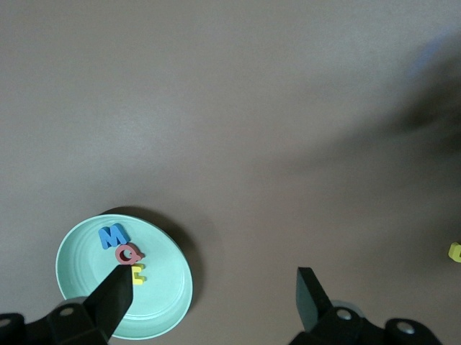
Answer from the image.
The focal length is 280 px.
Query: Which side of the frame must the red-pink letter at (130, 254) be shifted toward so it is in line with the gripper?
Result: right
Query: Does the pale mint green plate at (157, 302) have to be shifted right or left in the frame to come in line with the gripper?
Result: right
